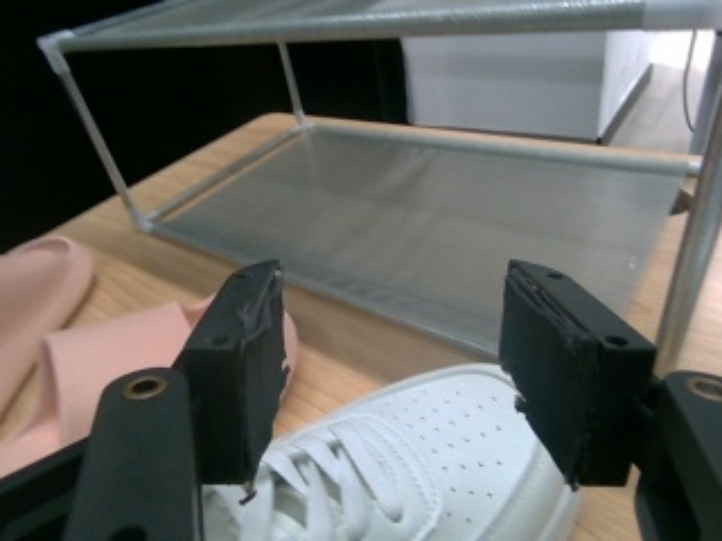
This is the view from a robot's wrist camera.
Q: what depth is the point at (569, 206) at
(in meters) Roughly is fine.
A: 0.40 meters
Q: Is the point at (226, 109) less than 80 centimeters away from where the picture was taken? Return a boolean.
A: false
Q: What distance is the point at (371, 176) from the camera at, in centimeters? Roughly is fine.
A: 50 centimeters
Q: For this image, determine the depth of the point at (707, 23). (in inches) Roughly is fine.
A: 6 inches
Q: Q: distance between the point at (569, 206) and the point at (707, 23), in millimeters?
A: 266 millimeters
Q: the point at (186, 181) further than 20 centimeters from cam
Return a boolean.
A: true
